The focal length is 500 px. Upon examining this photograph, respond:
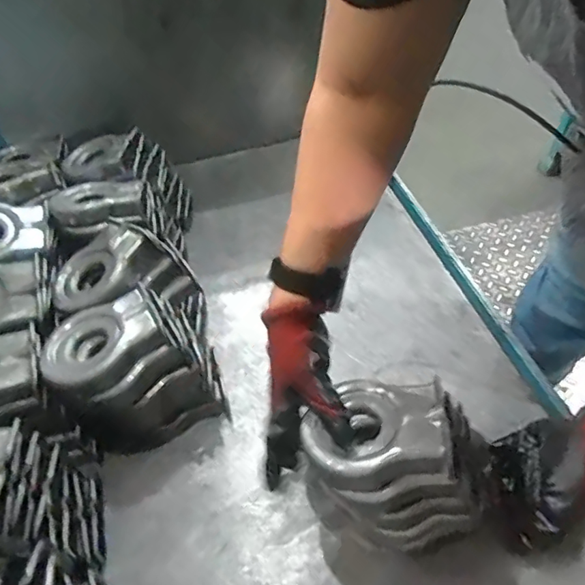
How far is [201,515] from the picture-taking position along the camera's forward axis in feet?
1.692

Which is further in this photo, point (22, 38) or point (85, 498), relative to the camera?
point (22, 38)

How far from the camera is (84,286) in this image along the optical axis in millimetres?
589

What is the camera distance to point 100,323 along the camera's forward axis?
52.9 centimetres

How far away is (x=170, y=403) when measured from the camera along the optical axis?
0.558 metres

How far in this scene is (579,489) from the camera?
0.409m

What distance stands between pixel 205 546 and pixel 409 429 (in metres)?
0.245

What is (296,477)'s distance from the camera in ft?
1.737

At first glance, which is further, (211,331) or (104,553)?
(211,331)

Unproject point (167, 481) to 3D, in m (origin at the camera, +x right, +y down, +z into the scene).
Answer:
(-0.135, 0.205, 0.540)

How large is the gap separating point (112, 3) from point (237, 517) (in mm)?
1017

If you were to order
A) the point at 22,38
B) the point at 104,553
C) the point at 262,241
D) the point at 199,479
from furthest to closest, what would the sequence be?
the point at 22,38 → the point at 262,241 → the point at 199,479 → the point at 104,553

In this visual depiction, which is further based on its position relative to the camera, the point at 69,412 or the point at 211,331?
the point at 211,331

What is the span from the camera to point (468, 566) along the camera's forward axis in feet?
1.532

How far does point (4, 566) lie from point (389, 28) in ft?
1.560

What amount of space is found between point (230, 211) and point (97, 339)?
384 millimetres

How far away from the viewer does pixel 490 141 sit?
2.569 metres

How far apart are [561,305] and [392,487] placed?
505 millimetres

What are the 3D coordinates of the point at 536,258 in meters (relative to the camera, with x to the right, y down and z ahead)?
(0.642, -0.089, 1.312)

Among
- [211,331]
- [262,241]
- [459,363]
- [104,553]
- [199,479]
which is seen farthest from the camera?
[262,241]

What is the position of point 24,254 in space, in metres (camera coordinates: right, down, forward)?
(-0.330, -0.047, 0.615)

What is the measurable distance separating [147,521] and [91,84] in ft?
3.071

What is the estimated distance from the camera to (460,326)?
638mm
